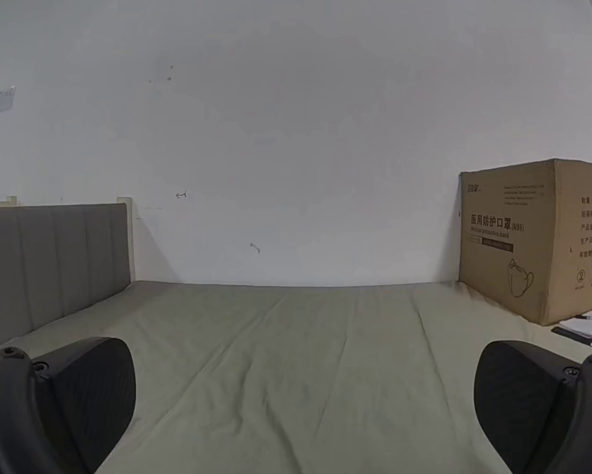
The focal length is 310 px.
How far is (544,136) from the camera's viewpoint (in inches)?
47.67

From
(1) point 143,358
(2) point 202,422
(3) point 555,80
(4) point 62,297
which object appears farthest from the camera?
(3) point 555,80

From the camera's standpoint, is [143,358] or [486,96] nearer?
[143,358]

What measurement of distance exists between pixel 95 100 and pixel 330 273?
1.438 m

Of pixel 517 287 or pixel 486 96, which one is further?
pixel 486 96

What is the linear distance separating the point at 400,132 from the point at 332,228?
52.2 cm

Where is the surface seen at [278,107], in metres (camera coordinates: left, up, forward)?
(0.079, 0.551, 1.226)

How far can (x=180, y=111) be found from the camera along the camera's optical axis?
4.048 feet

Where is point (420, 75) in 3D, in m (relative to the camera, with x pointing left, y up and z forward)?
(-0.578, 0.731, 1.191)

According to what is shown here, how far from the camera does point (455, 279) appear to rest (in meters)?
1.303

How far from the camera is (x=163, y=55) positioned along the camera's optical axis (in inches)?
47.17

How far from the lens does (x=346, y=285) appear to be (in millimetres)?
1317

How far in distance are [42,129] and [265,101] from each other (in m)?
1.289

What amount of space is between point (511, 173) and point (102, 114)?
70.57 inches

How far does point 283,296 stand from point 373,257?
1.415ft

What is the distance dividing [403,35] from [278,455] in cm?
158.3

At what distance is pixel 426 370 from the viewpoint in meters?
0.596

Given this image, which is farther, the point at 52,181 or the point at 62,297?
the point at 52,181

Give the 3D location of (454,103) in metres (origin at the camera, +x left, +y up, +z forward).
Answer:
(-0.746, 0.606, 1.204)

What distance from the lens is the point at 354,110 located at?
1222 mm

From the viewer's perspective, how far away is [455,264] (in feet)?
4.266

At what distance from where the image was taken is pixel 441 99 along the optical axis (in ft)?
3.949

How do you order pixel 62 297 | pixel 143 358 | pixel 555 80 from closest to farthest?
pixel 143 358 → pixel 62 297 → pixel 555 80
